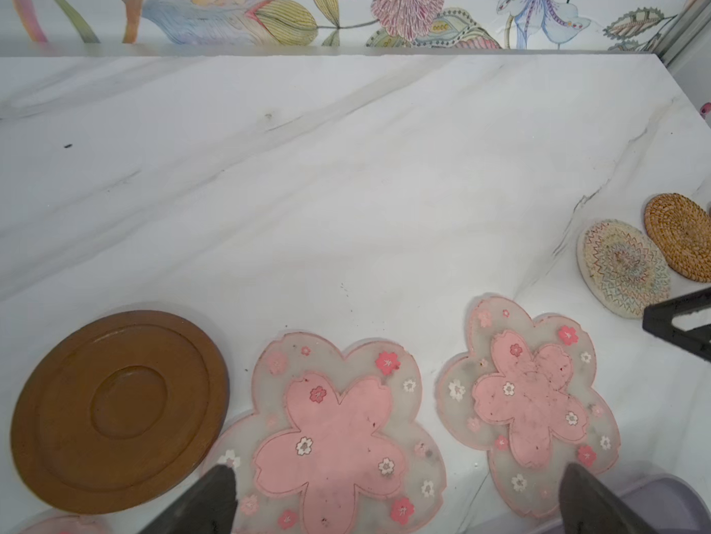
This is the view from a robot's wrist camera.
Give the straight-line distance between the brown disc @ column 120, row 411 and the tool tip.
20.4 cm
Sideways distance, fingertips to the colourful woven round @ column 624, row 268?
23.1 cm to the right
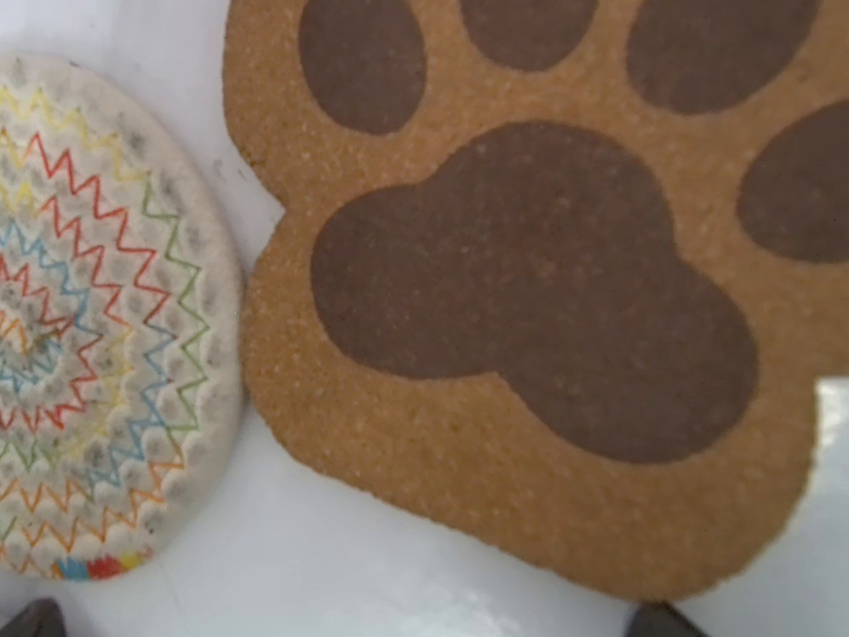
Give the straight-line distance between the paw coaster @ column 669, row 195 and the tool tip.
8.3 cm
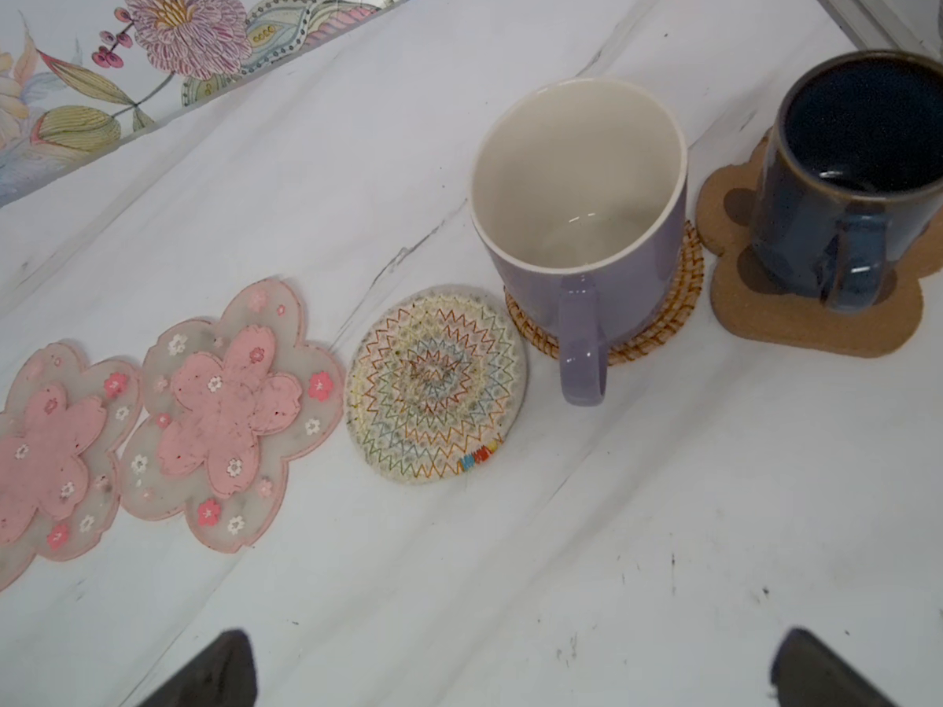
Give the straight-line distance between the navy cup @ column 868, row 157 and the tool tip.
24.0 cm
